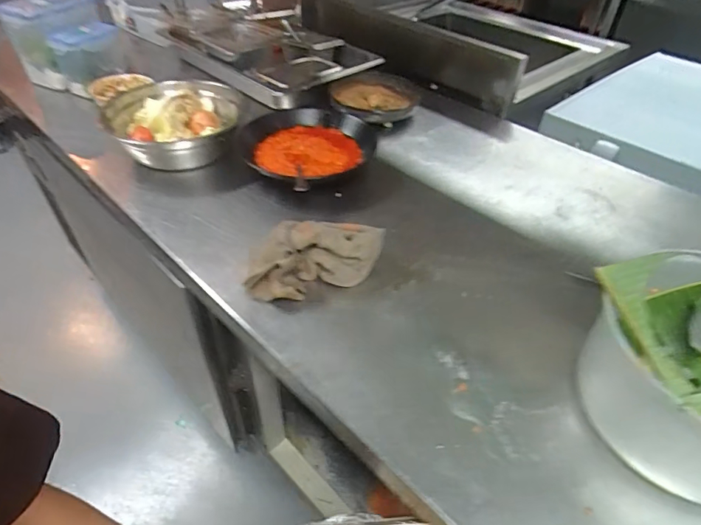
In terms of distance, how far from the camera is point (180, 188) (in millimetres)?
803

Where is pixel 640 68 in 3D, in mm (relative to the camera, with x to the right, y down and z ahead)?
(839, -562, 1306)

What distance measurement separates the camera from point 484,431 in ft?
1.548

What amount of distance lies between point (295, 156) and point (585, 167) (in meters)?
0.554

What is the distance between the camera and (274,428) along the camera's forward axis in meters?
1.014

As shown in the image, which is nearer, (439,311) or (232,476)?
(439,311)

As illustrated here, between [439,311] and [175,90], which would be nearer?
[439,311]

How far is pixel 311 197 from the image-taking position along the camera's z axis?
2.400 feet

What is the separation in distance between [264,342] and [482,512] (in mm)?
290

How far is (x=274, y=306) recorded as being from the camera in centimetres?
58.0

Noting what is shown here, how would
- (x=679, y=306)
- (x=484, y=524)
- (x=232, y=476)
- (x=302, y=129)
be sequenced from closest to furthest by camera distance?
(x=484, y=524) < (x=679, y=306) < (x=302, y=129) < (x=232, y=476)

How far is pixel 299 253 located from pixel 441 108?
2.202 ft

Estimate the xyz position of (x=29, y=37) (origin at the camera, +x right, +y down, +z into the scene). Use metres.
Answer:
(-0.717, -0.504, 1.011)

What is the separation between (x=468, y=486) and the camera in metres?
0.431

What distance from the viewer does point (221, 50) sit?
101.0 cm

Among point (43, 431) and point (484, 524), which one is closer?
point (43, 431)

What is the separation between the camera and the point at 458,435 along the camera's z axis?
1.534 feet

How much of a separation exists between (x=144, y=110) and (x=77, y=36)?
1.097 feet

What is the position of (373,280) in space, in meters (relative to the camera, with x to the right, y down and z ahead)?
(0.031, 0.025, 0.630)

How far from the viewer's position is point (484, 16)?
5.609 feet

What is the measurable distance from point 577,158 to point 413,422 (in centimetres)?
66.9

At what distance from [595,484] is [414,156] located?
60.6 centimetres

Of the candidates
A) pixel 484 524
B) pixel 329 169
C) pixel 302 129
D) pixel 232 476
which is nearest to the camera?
pixel 484 524
